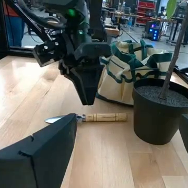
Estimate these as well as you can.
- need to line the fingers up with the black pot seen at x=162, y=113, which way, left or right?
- right
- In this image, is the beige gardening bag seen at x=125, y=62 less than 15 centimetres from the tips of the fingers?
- no
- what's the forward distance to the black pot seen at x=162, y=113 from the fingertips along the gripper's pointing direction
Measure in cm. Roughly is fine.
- approx. 15 centimetres
